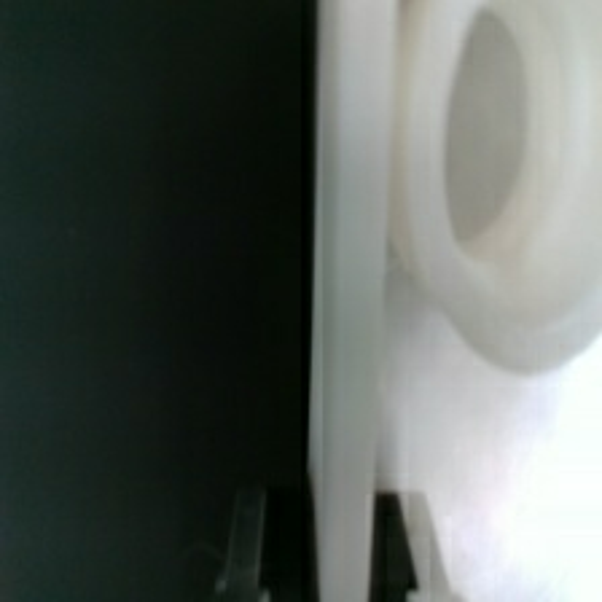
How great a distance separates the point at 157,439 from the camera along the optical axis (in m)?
0.111

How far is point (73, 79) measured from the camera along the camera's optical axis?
0.335ft

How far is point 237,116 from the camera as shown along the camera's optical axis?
0.342 ft

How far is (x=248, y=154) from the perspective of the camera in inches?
4.14

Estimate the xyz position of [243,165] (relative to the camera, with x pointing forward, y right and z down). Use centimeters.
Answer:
(10.5, -1.5, -1.8)

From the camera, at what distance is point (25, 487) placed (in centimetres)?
10.8

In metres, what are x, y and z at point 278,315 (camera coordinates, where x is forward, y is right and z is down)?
(0.110, -0.007, 0.003)

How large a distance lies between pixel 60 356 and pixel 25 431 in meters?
0.014

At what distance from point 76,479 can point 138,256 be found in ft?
0.119

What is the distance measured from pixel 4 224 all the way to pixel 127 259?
0.098 feet

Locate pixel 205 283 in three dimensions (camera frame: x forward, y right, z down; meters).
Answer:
(0.109, -0.026, -0.002)

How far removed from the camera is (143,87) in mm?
103

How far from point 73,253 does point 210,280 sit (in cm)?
3.3

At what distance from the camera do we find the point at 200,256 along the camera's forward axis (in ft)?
0.353

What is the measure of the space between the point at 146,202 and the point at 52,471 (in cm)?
4.6

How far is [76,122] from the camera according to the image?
10.3 centimetres

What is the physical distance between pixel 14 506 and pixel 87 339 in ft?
0.102

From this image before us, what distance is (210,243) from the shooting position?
0.352 ft
